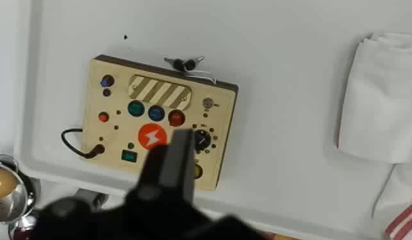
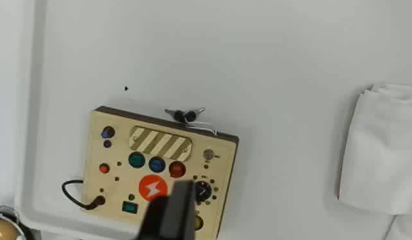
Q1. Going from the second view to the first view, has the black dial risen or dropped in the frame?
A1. risen

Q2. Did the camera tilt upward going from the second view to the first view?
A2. no

